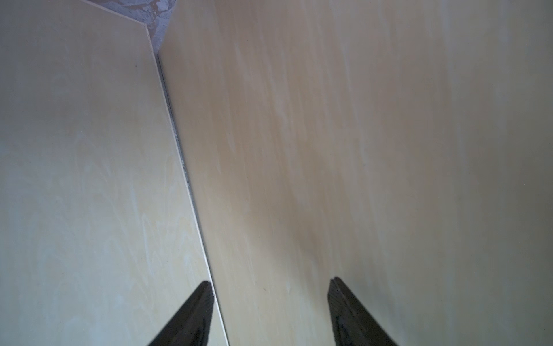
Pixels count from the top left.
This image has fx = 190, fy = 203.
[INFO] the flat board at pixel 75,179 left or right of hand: left
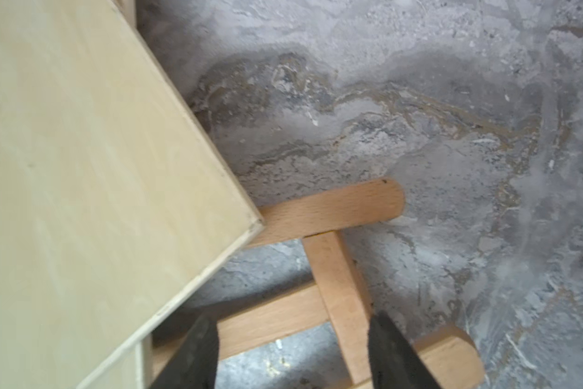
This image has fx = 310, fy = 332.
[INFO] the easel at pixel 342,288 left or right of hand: right
